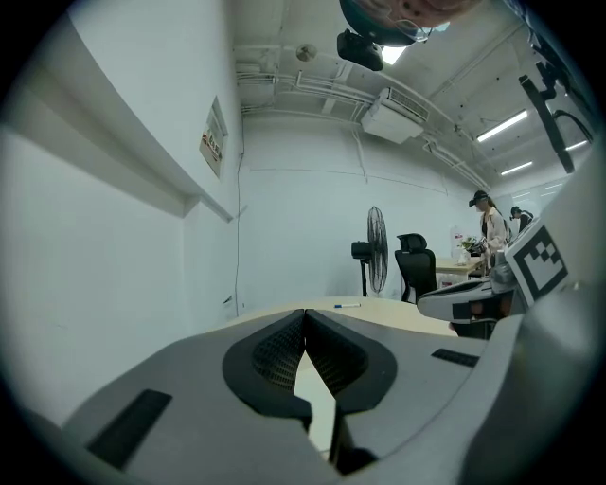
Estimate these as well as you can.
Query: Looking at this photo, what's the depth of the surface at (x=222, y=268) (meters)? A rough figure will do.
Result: 1.2m
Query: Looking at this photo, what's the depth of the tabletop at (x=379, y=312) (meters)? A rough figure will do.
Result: 0.6m
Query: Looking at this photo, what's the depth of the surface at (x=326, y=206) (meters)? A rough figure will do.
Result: 1.8m
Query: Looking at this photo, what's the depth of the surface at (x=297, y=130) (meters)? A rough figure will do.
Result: 1.8m
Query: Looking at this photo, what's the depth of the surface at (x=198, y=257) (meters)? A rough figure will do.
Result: 0.8m
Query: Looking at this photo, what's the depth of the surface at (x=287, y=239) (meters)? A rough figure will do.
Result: 1.7m
